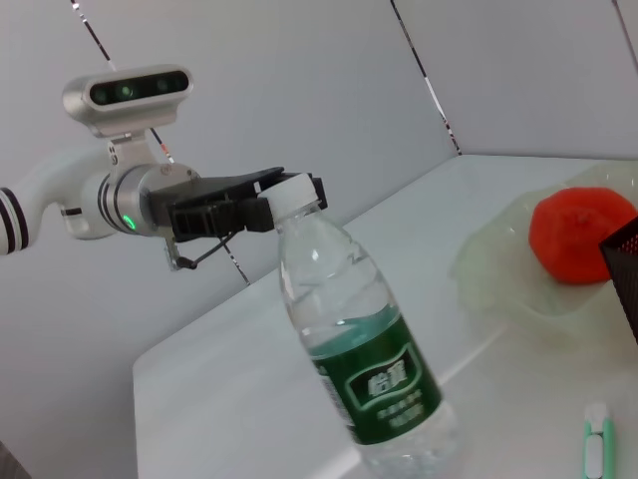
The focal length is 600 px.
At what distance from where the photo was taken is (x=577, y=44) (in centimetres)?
63.8

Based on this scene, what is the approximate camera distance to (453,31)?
0.824 m

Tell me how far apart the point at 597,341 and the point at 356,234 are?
499 millimetres

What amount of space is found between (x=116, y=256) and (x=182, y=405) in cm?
29.4

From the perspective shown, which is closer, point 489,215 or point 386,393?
point 386,393

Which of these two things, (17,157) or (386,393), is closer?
(386,393)

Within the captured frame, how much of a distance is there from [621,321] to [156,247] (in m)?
0.644

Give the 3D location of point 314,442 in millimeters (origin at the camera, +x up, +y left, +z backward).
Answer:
(-161, 9, -486)

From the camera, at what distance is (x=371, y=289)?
1.127 feet

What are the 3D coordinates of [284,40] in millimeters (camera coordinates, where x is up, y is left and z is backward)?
(294, 60, -889)

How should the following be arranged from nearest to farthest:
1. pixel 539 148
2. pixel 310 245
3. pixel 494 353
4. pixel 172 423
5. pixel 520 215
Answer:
pixel 310 245, pixel 494 353, pixel 520 215, pixel 172 423, pixel 539 148

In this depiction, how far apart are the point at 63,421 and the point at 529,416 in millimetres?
728

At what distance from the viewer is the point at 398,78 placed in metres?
0.950

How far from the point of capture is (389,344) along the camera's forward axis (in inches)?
13.51

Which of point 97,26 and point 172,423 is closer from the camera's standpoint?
point 172,423

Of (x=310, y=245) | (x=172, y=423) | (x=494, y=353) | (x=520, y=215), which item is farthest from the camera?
(x=172, y=423)

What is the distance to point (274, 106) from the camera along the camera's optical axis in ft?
2.966

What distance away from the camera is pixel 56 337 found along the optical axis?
33.97 inches

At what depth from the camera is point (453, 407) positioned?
440 millimetres

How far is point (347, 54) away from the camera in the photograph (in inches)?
36.22

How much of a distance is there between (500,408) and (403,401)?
101mm

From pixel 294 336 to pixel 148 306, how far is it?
0.311 metres

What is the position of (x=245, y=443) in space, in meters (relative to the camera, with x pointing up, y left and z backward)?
(-0.179, 0.070, -0.535)
